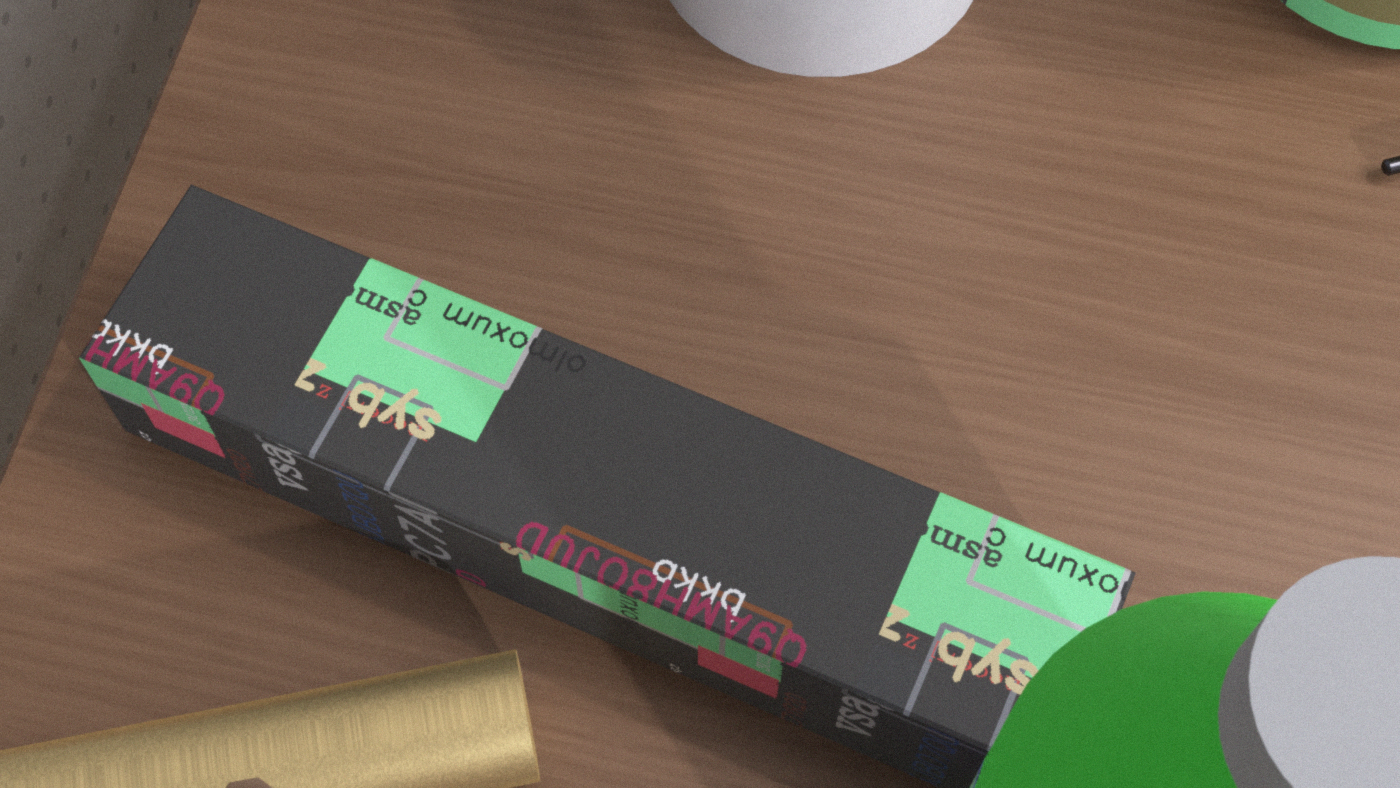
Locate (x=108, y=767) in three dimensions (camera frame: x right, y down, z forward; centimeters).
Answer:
(-11.3, 7.1, 38.1)

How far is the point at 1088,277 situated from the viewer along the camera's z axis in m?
0.456

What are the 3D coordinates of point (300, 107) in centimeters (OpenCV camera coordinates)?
(-9.5, -6.8, 47.5)

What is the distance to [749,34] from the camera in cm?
47.0

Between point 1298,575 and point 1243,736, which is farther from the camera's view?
point 1298,575

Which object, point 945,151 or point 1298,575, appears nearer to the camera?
point 1298,575

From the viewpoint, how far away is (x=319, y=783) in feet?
1.254

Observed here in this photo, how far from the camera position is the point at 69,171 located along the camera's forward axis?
695 mm

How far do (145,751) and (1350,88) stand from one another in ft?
1.026

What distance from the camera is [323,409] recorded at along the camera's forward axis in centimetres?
39.9

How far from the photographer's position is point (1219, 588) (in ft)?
1.394

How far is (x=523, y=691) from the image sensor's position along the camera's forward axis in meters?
0.398

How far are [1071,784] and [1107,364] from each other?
0.707 ft

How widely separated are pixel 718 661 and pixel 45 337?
1.294 ft

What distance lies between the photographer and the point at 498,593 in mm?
422

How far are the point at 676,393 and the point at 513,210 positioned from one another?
8.4 centimetres

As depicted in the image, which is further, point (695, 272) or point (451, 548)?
point (695, 272)
